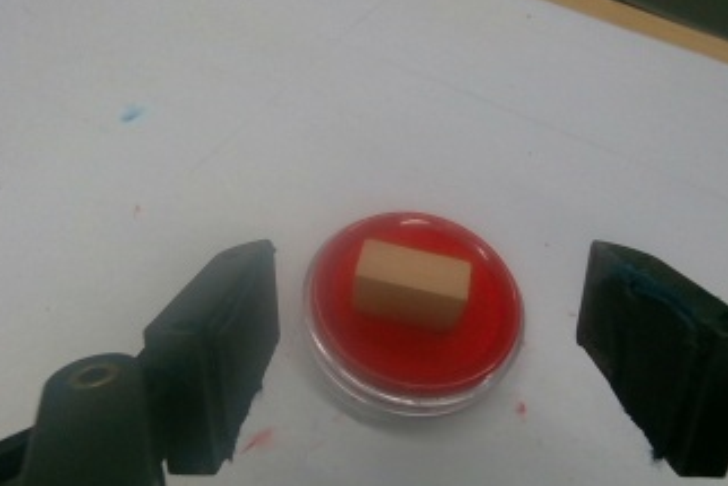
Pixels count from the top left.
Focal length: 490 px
the dish at pixel (410, 356) z distance from camera (cm): 16.0
the dish at pixel (410, 356) est. width (cm): 7.4
